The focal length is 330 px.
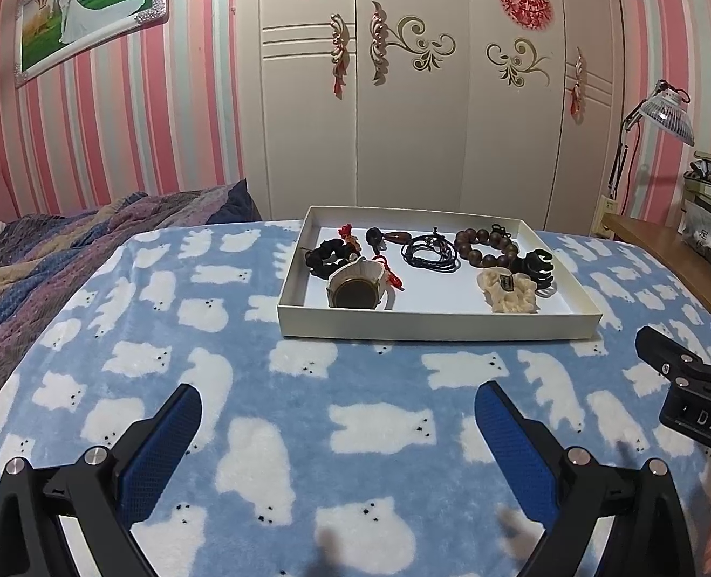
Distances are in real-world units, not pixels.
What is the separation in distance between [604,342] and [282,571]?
370 mm

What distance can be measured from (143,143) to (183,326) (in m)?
1.79

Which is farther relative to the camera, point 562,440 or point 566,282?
point 566,282

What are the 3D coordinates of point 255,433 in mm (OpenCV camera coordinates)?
(-68, 101, 208)

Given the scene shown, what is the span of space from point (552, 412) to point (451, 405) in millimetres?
90

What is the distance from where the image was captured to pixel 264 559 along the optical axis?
135 mm

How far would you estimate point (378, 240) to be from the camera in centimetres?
43.1

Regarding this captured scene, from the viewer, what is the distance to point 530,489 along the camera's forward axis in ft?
0.22

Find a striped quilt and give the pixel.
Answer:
(12, 273)

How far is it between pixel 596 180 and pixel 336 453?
1.53 metres

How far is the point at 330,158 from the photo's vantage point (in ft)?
3.58

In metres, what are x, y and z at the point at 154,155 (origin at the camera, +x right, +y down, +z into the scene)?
(-1.126, -0.764, 1.526)

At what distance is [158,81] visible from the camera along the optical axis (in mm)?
1297

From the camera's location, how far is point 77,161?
1439 millimetres

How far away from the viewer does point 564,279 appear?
355mm

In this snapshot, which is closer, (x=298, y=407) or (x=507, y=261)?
(x=298, y=407)

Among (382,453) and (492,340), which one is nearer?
(382,453)

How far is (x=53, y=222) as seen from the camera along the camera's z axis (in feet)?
4.03
